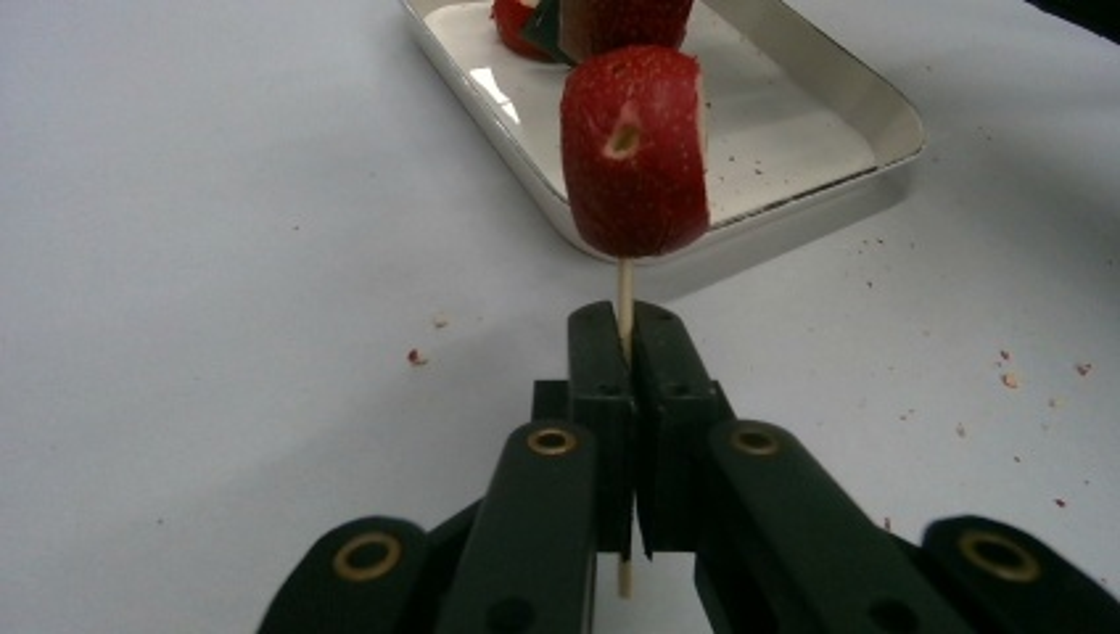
(1) The white tray @ column 814, row 125 is staying where it is; to get the red fruit slice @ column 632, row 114 there, must it go farther from the camera or closer to it?
Solution: farther
(2) Compared with the white tray @ column 814, row 125, is the red fruit slice further right or left in the photo?
Solution: left
(3) Looking at this image, is the red fruit slice too wide for a gripper whose fingers open to 4 centimeters? Return a boolean.
Solution: False
